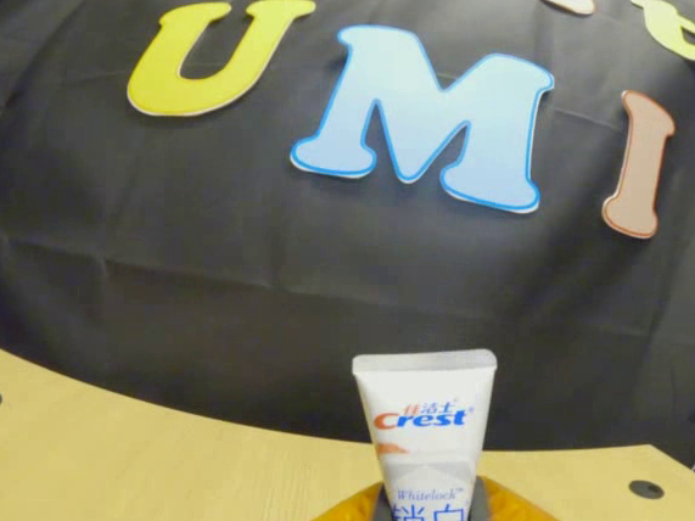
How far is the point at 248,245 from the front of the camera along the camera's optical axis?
657 millimetres

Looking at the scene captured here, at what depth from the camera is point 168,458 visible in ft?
1.30

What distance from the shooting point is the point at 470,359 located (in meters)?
0.09

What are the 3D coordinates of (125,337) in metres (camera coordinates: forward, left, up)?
(0.653, 0.437, -0.148)

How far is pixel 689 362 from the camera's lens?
0.59 meters

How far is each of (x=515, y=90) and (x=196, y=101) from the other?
0.61 metres

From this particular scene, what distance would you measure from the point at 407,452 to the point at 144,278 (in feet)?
2.28

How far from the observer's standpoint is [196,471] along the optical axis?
38.1cm

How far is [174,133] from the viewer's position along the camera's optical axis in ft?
2.20

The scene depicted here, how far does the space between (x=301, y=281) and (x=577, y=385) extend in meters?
0.56

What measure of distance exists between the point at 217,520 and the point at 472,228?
608mm

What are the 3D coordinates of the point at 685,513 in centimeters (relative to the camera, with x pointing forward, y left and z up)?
(26.8, -44.7, -39.7)

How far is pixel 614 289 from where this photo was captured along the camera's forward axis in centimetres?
61.2

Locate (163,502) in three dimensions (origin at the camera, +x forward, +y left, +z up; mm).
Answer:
(302, 215, -269)

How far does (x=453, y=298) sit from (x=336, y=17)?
69.5cm

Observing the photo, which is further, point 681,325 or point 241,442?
point 681,325

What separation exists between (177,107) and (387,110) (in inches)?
16.45

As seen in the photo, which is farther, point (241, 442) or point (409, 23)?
point (409, 23)

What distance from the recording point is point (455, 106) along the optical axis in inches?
25.24

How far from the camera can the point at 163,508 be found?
29.1cm

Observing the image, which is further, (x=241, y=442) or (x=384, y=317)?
(x=384, y=317)
